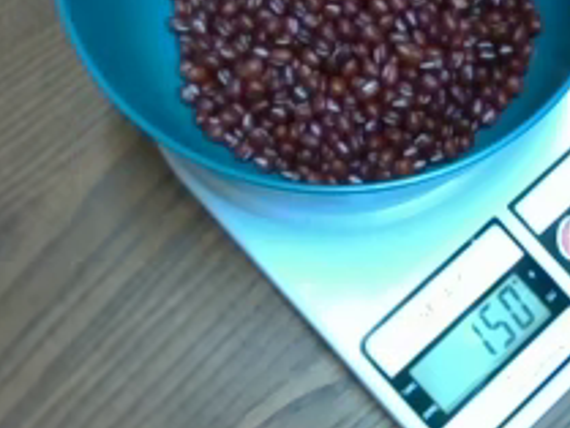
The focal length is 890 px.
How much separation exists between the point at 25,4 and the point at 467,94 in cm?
19.2

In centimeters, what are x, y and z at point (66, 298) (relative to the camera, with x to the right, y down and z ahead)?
(-7.8, 3.1, 34.1)

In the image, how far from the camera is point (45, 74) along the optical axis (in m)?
0.37

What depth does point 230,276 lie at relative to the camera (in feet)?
1.10

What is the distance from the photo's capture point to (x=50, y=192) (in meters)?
0.35

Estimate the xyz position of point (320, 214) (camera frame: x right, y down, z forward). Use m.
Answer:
(0.013, 0.000, 0.303)

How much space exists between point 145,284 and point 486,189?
130 mm

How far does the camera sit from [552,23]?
0.29 meters

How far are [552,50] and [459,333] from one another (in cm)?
10.1

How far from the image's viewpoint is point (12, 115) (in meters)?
0.37

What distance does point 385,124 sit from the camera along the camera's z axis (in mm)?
291

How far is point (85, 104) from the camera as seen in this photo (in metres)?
0.36

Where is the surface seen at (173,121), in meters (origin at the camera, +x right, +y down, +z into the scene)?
(-0.034, -0.030, 0.294)

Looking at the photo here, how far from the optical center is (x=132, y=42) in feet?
0.98

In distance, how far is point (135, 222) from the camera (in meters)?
0.35
